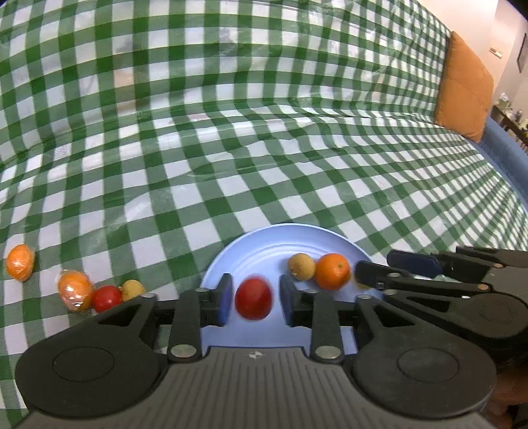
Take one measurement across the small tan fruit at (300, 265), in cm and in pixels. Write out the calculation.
Physical size ≈ 2.8 cm
Endpoints: (293, 255), (310, 278)
Size in pixels = √((310 - 293)² + (278 - 255)²) = 29 px
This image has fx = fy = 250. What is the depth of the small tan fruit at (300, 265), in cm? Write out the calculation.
Depth = focal length × physical size / size in pixels = 250 × 2.8 / 29 = 24.1 cm
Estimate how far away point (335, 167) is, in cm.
36.6
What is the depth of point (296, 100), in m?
0.477
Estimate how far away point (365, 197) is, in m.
0.340
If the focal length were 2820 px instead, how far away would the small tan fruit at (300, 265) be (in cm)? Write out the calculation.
Depth = focal length × physical size / size in pixels = 2820 × 2.8 / 29 = 272.3 cm
